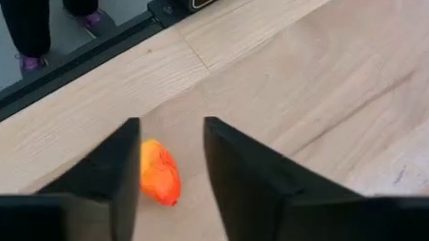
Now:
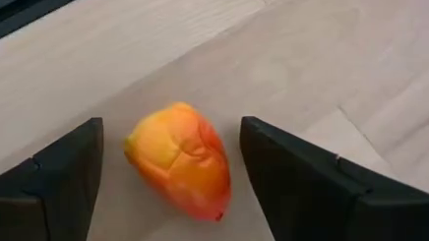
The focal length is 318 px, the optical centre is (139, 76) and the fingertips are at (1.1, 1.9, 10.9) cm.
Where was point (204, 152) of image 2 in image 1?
[163, 167]
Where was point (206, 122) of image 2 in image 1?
[165, 150]
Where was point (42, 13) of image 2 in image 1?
[67, 81]
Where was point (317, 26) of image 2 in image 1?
[241, 86]
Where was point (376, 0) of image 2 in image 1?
[280, 69]
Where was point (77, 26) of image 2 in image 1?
[89, 89]
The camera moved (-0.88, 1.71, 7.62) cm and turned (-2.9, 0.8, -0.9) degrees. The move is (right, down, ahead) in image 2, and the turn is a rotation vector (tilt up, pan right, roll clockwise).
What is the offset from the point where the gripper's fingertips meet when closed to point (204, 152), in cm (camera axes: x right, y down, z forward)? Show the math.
In image 1: (163, 167)
Lens distortion: small
Without the rotation = (163, 167) rotated by (2.9, -0.8, 0.9) degrees = (157, 150)
Shift in x = 157 − 204 = -47 px
Pixels from centre = 157 − 139 = 18 px
Depth = (focal length × move right − pixels from centre × move ahead) / shift = (318 × (-0.88) − 18 × 7.62) / (-47) = (-279.84 − 137.16) / (-47) = -417 / (-47) = 8.9 cm
Right of the camera = (x − centre x) × depth / focal length = (204 − 139) × 8.9 / 318 = 1.8 cm
Down from the camera = (y − centre y) × depth / focal length = (152 − 76) × 8.9 / 318 = 2.1 cm
Offset = (right, down, depth) − fingertips = (1.8, 2.1, 8.9) − (1.1, 1.9, 10.9) = (0.7, 0.2, -2.0) cm
Would the fingertips close on that exact spot? yes
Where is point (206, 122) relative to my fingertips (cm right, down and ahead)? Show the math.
In image 1: (165, 150)
Lens distortion: small
Without the rotation = (165, 150) rotated by (2.9, -0.8, 0.9) degrees = (159, 134)
Shift in x = 159 − 206 = -47 px
Pixels from centre = 159 − 139 = 20 px
Depth = (focal length × move right − pixels from centre × move ahead) / shift = (318 × (-0.88) − 20 × 7.62) / (-47) = (-279.84 − 152.4) / (-47) = -432.24 / (-47) = 9.2 cm
Right of the camera = (x − centre x) × depth / focal length = (206 − 139) × 9.2 / 318 = 1.9 cm
Down from the camera = (y − centre y) × depth / focal length = (122 − 76) × 9.2 / 318 = 1.3 cm
Offset = (right, down, depth) − fingertips = (1.9, 1.3, 9.2) − (1.1, 1.9, 10.9) = (0.8, -0.6, -1.7) cm
Would the fingertips close on that exact spot? maybe
